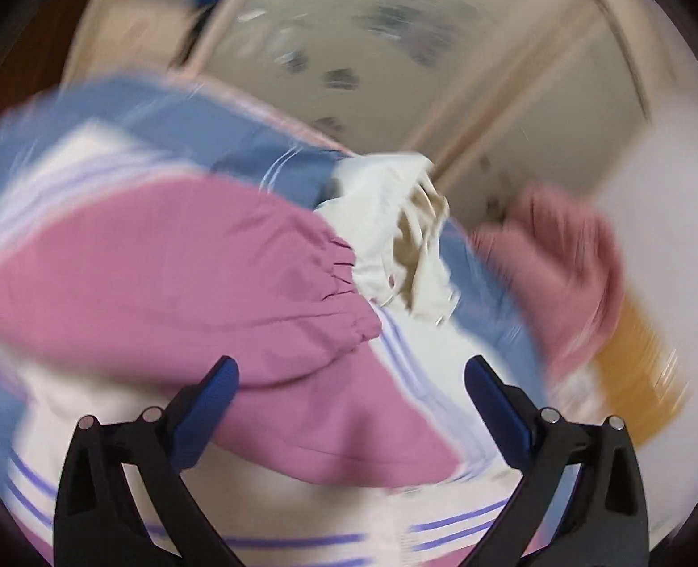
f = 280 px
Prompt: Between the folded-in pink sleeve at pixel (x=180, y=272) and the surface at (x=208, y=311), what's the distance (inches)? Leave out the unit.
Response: 1.4

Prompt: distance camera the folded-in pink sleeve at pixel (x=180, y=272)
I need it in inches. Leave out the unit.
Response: 6.1

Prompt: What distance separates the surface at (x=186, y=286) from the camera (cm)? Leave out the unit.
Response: 15.3

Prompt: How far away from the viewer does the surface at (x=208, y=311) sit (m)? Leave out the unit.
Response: 0.152

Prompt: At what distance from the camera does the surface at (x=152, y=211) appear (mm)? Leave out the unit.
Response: 164

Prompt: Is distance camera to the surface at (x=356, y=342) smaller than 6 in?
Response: no

